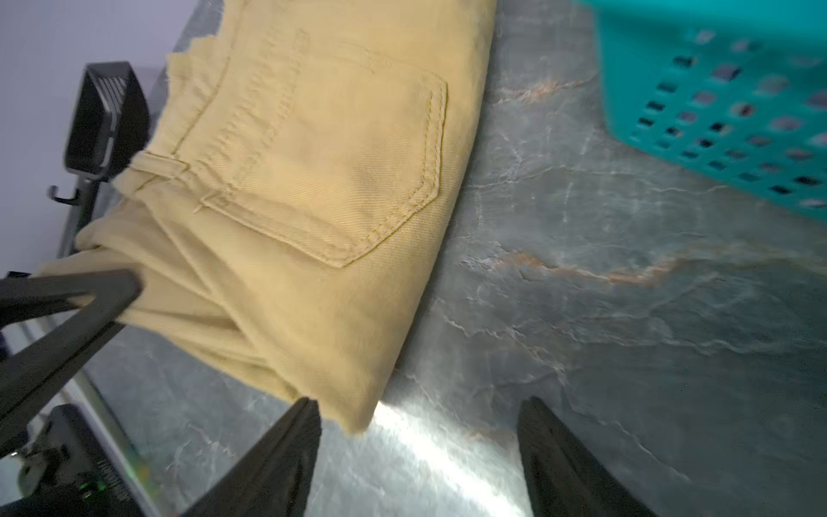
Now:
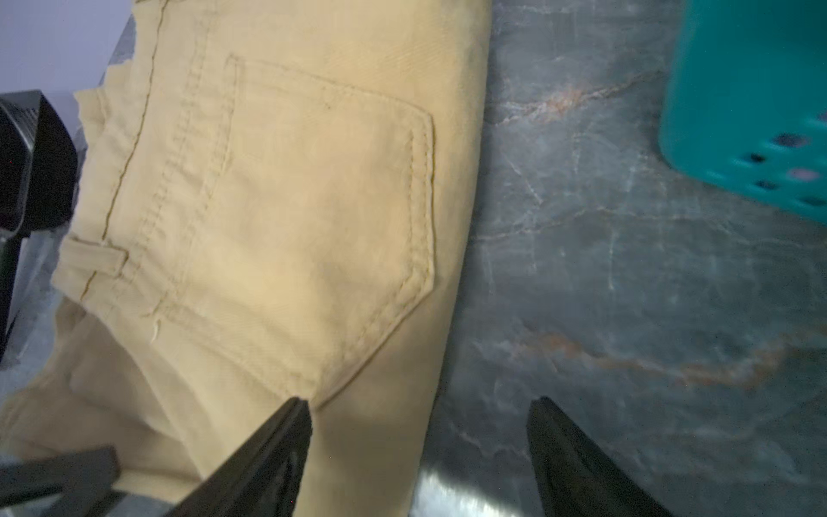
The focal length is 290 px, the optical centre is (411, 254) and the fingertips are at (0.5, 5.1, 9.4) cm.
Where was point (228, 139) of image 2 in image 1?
[293, 92]
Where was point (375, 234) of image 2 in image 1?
[398, 159]
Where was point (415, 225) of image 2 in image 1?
[428, 153]
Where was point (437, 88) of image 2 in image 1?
[452, 63]
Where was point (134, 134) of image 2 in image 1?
[214, 85]
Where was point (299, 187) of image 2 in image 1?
[344, 127]
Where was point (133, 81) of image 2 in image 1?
[217, 47]
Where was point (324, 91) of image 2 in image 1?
[370, 60]
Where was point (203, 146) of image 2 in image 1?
[272, 97]
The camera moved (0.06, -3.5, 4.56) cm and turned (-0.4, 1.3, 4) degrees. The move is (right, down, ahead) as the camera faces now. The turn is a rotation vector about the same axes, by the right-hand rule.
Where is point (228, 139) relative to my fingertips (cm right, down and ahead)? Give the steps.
In image 1: (293, 92)
Lens distortion: small
Corrected for the turn = (293, 92) rotated by (0.4, -1.3, -4) degrees = (273, 97)
Parallax in x = 273 - 228 = 45 px
Pixels from centre = 273 - 411 = -138 px
Depth = (focal length × move right - pixels from centre × move ahead) / parallax = (290 × 0.06 - (-138) × 4.56) / 45 = (17.4 - (-629.28)) / 45 = 646.68 / 45 = 14.4 cm
Right of the camera ≈ -9.2 cm
Down from the camera ≈ -5.3 cm
Offset = (right, down, depth) - fingertips = (-9.2, -5.3, 14.4) - (0.5, 5.1, 9.4) = (-9.7, -10.4, 5.0) cm
Is that point where the fingertips would close? no
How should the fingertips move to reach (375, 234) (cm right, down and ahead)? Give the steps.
In image 1: (398, 159)
Lens distortion: small, but non-square pixels can throw off triangulation
Depth ≈ 11.3 cm
Right of the camera = (x - centre x) × depth / focal length = (375 - 411) × 11.3 / 290 = -1.4 cm
Down from the camera = (y - centre y) × depth / focal length = (234 - 254) × 11.3 / 290 = -0.8 cm
Offset = (right, down, depth) - fingertips = (-1.4, -0.8, 11.3) - (0.5, 5.1, 9.4) = (-1.9, -5.9, 1.9) cm
Is that point where the fingertips would close? no
